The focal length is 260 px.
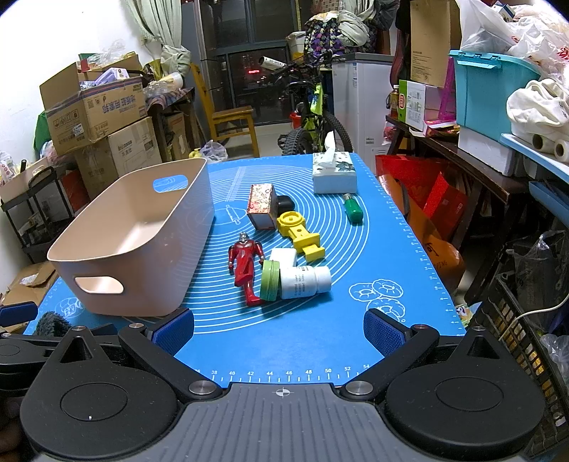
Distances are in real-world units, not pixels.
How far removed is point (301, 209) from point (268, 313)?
0.817ft

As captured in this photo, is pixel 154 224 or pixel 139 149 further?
pixel 139 149

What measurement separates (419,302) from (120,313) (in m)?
0.393

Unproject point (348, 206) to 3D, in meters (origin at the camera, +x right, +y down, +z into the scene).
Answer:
(0.114, -0.077, 0.457)

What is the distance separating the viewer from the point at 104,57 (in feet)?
3.771

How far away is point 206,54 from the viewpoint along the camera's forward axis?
1991 millimetres

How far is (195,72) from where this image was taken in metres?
1.634

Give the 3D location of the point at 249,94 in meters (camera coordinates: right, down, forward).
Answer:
(-0.423, -1.925, 2.866)

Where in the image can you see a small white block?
(283,257)

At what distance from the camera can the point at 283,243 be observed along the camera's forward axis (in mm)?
423

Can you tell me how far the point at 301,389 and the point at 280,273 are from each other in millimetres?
249

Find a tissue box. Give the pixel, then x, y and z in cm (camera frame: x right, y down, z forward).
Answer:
(334, 174), at (10.3, -15.3, 51.4)

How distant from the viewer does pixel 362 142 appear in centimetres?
151.6

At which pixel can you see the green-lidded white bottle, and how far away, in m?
[299, 283], 0.304 m

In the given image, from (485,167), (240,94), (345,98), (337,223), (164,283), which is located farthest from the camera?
(240,94)

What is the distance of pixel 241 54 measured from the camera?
2517mm

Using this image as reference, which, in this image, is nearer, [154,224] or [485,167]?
[154,224]

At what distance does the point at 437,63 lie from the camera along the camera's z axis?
73.9 cm

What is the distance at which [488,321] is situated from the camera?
1.798 ft

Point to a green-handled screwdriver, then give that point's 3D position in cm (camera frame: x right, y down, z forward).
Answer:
[352, 209], at (11.8, -6.9, 44.1)

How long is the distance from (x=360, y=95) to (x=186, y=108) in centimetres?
120.4

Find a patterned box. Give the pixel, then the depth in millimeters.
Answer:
(262, 205), 416 millimeters
